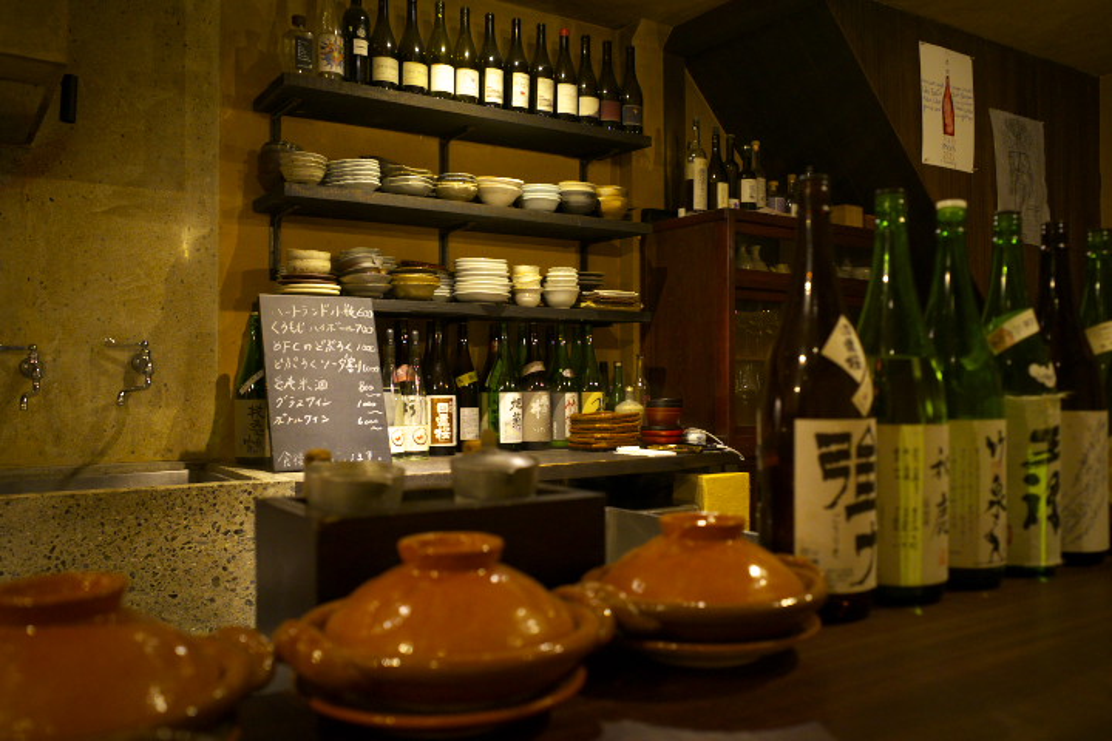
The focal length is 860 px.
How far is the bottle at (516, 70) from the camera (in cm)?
276.5
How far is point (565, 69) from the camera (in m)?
2.727
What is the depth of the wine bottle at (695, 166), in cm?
299.6
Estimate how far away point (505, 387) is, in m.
2.527
